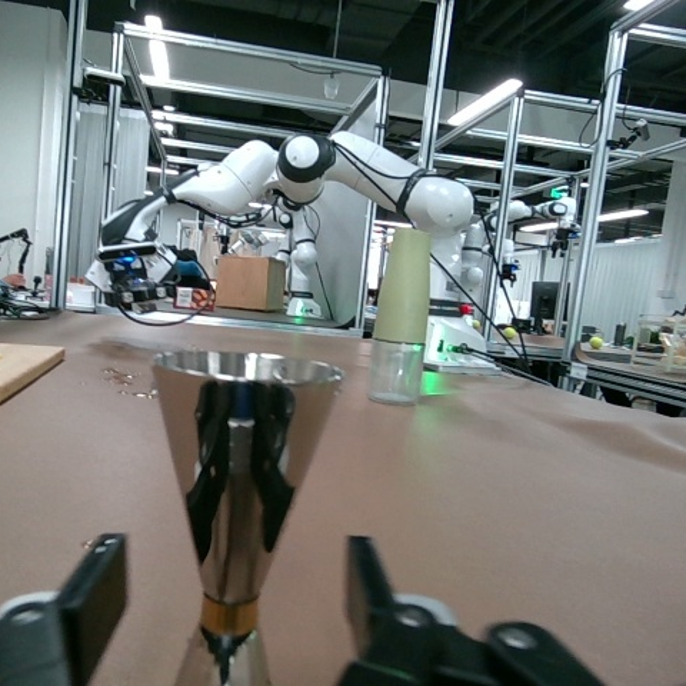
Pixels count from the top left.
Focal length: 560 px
lateral/vertical alignment correction for the metal jigger located at (243, 415)
Use centimetres. Number only. Positive means right and down.
0.5, -5.3
